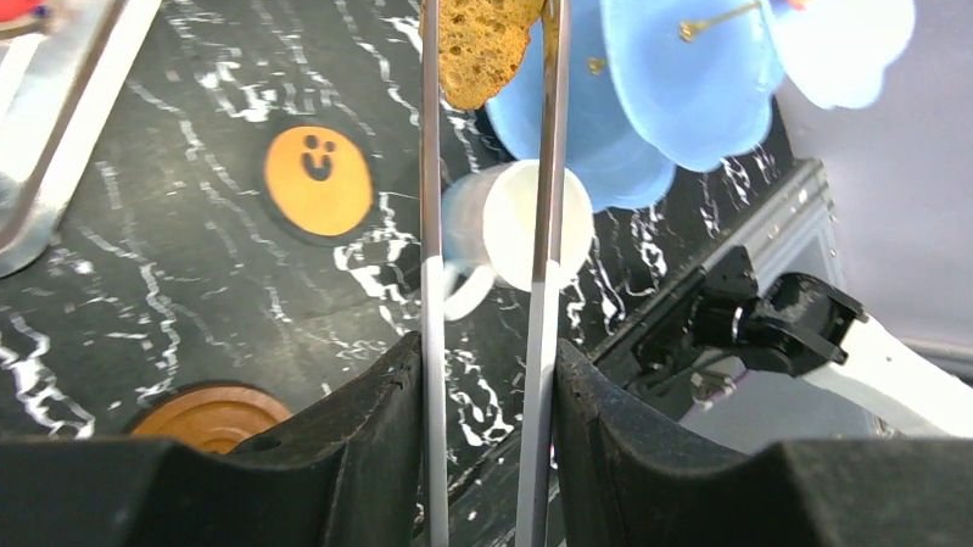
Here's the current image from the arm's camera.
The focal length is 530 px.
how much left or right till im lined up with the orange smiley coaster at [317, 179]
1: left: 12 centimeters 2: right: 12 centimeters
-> 1
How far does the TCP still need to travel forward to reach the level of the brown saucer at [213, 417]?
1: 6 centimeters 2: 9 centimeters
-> 1
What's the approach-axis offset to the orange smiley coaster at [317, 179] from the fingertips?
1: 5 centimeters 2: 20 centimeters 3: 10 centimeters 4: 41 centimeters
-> 2
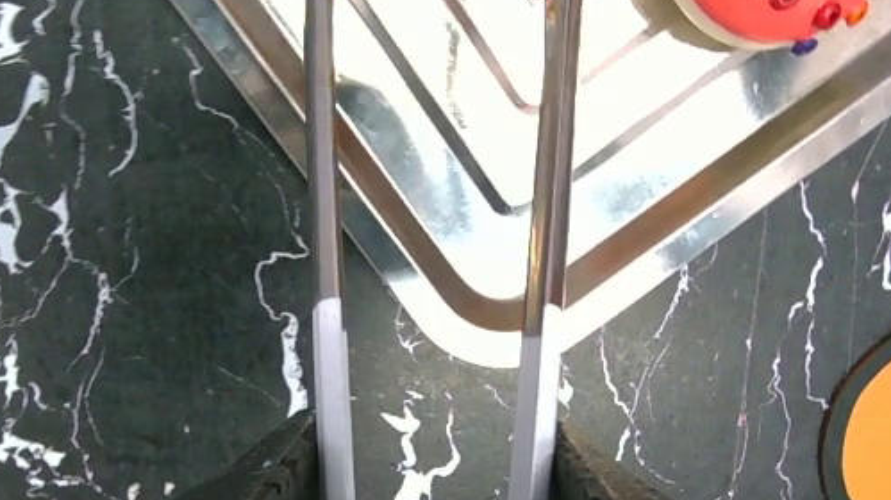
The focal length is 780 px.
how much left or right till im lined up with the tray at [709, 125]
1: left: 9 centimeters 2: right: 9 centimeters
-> 2
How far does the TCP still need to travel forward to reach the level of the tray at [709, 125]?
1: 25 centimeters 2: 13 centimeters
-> 2
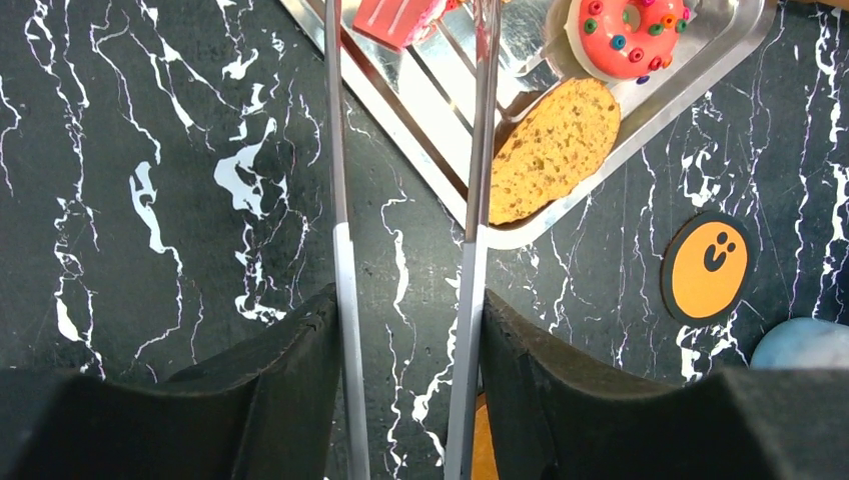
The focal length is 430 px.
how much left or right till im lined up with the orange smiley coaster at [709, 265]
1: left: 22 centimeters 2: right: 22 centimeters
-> 2
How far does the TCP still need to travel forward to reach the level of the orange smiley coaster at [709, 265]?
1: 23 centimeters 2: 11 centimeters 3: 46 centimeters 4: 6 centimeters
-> 2
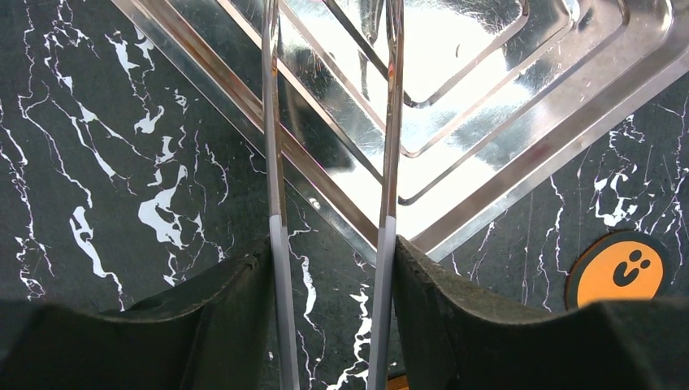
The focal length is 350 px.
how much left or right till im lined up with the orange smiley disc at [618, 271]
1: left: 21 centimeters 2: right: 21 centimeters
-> 2
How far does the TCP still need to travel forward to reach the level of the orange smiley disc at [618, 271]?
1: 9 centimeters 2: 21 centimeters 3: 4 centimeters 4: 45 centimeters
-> 3
